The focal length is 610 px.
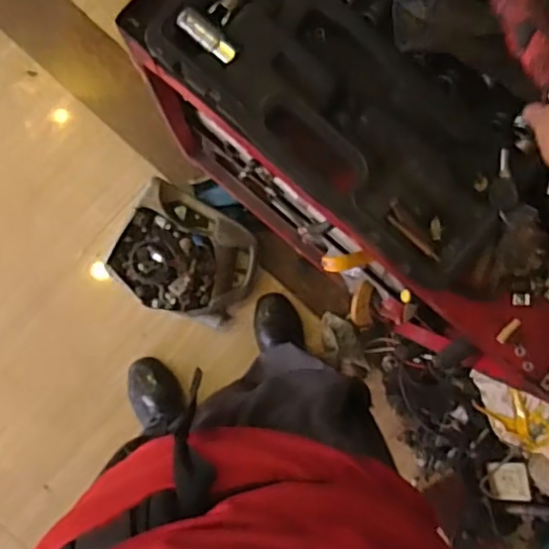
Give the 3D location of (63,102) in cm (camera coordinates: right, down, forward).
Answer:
(-48.8, -40.2, 142.2)

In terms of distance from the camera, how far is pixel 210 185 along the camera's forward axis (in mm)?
1365

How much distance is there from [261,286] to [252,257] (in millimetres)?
81

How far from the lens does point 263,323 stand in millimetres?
1405

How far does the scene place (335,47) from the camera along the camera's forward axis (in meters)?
0.610

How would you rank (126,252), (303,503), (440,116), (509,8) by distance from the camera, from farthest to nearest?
(126,252), (440,116), (509,8), (303,503)

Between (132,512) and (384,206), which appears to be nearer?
(132,512)

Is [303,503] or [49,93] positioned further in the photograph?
[49,93]

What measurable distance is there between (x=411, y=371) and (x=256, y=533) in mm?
1065

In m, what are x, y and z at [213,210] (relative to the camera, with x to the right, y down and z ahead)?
(-0.133, -0.143, 1.352)

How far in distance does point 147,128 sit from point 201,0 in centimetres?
82.4

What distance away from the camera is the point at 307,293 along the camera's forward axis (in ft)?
4.737

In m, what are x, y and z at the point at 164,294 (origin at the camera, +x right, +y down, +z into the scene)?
(-0.235, 0.041, 1.336)

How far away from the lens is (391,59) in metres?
0.590

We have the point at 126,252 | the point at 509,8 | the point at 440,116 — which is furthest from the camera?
the point at 126,252

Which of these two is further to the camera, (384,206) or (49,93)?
(49,93)

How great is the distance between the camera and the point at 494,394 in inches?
51.04

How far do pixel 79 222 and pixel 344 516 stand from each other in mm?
1182

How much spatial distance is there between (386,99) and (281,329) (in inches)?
34.56

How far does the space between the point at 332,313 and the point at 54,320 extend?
643 millimetres

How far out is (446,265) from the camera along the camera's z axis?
60.1 cm

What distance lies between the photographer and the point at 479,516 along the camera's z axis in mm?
1457

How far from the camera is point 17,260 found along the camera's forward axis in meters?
1.439
